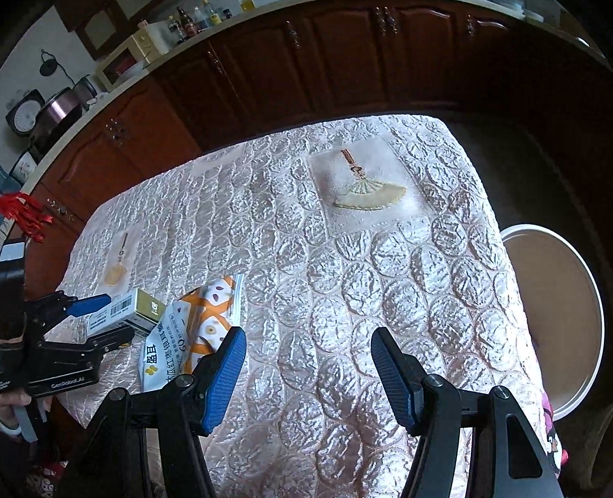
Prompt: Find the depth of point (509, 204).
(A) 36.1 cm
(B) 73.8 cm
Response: (B)

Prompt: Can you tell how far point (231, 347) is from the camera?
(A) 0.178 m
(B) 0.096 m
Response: (B)

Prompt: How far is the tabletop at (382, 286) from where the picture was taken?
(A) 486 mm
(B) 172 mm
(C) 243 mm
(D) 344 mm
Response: (B)

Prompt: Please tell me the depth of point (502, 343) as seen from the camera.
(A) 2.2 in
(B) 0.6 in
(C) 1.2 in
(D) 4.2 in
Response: (D)

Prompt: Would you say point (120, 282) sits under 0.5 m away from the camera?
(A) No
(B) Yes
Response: (B)

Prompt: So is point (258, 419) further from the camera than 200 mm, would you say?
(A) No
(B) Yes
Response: (A)

